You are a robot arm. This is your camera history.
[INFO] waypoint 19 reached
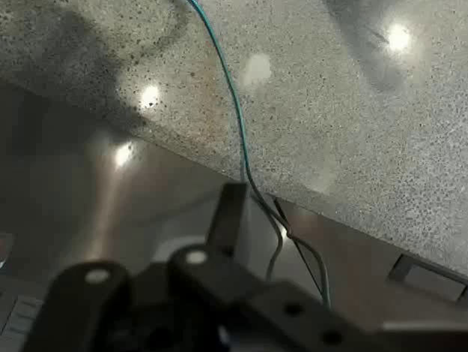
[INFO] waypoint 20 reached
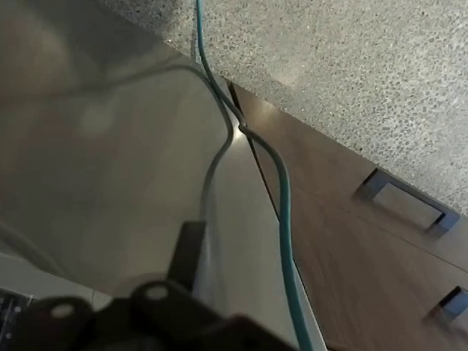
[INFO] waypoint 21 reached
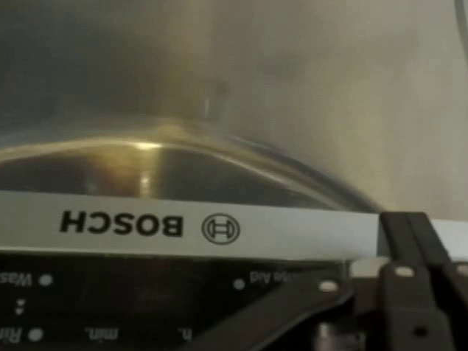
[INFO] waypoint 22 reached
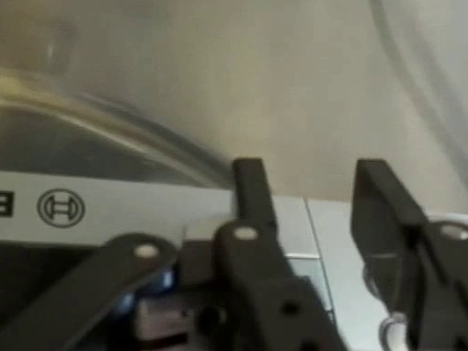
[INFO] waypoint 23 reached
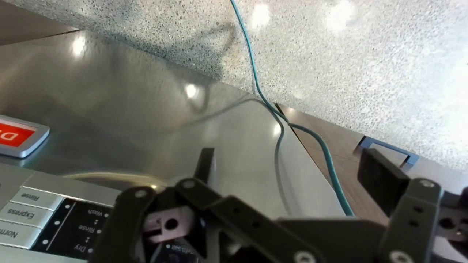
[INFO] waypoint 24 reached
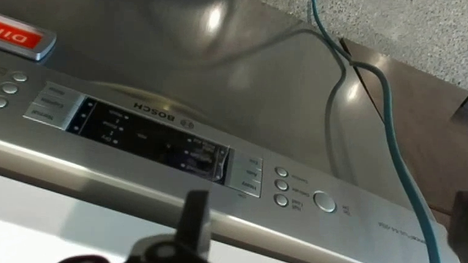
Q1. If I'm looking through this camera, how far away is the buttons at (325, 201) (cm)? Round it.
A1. 37 cm

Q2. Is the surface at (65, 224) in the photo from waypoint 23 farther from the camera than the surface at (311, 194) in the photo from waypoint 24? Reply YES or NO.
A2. NO

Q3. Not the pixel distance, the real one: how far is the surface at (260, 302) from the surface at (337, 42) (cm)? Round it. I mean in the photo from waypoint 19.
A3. 114 cm

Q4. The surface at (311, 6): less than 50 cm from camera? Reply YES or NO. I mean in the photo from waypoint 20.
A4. NO

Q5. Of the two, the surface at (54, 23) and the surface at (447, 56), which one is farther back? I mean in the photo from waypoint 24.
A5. the surface at (447, 56)

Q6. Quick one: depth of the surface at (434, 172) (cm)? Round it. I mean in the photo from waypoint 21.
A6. 23 cm

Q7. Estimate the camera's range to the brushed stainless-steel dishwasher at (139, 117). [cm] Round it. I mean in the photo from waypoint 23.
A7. 42 cm

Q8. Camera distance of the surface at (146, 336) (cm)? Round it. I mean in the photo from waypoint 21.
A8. 15 cm

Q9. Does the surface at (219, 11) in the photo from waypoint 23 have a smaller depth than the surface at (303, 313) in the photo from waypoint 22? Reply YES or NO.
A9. NO

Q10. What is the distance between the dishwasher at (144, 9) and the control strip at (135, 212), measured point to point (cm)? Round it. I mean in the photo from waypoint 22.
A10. 12 cm

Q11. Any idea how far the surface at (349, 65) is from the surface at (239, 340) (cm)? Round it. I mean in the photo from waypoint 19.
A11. 116 cm

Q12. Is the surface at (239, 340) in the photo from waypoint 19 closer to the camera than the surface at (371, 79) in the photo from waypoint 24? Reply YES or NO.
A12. YES

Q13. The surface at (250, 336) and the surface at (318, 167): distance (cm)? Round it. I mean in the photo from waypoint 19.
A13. 119 cm

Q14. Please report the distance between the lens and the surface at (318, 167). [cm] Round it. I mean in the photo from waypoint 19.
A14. 126 cm

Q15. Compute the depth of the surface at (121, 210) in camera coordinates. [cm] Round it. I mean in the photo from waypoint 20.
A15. 41 cm

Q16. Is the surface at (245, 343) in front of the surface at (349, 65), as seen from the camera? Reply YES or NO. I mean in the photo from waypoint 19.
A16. YES

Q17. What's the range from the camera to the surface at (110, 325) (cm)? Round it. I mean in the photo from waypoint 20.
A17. 11 cm

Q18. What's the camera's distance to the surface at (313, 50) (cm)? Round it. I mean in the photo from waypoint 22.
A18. 29 cm

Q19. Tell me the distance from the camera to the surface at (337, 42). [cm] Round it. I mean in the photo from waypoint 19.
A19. 117 cm

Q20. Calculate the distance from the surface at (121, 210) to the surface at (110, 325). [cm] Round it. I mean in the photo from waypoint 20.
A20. 30 cm

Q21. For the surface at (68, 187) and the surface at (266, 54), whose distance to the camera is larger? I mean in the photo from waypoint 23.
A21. the surface at (266, 54)

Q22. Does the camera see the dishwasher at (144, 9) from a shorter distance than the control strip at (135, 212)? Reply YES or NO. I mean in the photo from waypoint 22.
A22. NO

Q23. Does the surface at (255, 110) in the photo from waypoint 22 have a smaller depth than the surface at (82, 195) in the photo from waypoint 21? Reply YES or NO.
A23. NO

